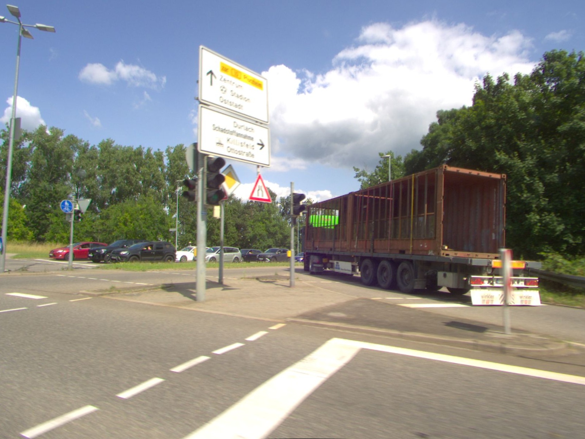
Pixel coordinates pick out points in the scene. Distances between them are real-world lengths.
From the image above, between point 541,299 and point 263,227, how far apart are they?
70.7 meters

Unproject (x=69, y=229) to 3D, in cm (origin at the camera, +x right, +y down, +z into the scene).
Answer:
(-4064, 174, 6683)

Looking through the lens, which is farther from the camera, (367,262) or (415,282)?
(367,262)

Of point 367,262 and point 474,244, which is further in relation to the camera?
point 367,262

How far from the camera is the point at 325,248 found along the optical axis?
18.6 metres

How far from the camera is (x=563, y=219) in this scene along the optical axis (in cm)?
1650

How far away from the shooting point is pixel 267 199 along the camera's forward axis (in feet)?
32.2

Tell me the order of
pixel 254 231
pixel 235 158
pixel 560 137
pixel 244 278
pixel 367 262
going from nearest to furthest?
pixel 235 158 → pixel 367 262 → pixel 244 278 → pixel 560 137 → pixel 254 231

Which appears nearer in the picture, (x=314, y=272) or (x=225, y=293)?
(x=225, y=293)

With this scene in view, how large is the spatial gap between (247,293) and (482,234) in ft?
26.0

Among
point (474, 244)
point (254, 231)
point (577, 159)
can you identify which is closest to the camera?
point (474, 244)

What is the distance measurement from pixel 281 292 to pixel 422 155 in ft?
66.9

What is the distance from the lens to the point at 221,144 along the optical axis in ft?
29.1

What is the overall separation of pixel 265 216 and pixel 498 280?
71.4 m

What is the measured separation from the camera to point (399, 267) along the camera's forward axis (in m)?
12.6

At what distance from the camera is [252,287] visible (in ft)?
39.7

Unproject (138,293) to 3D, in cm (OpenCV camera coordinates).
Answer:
(-417, 193, 985)

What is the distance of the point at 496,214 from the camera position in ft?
37.1

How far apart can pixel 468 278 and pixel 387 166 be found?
83.6 ft

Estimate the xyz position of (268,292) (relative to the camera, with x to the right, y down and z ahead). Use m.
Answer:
(-0.71, 2.08, 10.57)

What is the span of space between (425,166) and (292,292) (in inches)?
826

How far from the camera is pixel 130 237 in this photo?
70942 millimetres

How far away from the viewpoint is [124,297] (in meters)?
8.91
